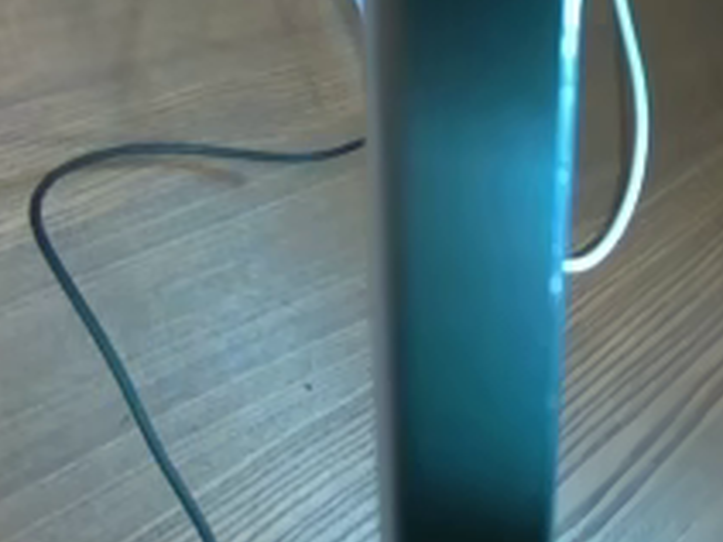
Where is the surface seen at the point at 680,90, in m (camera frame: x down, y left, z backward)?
(-0.124, -0.221, -0.748)

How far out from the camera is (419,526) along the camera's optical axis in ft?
0.197

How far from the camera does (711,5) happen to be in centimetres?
80.0

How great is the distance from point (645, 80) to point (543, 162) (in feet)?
2.323

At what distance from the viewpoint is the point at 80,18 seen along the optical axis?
1.562 ft

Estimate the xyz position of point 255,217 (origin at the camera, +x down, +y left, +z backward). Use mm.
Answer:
(-24, 46, -508)

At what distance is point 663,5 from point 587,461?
0.338 metres

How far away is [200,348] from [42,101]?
118 millimetres

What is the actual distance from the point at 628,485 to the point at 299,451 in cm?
22.6

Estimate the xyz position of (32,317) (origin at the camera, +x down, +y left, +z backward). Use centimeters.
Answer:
(1.7, 12.3, -43.5)

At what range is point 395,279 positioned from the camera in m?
0.056

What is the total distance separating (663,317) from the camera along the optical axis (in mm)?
682

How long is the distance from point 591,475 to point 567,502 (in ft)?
0.086

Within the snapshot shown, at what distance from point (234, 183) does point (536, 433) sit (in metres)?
0.455

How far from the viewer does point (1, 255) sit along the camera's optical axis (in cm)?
43.3

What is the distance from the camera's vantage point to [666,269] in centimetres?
69.5

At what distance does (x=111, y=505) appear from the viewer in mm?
437

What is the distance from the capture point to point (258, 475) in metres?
0.479
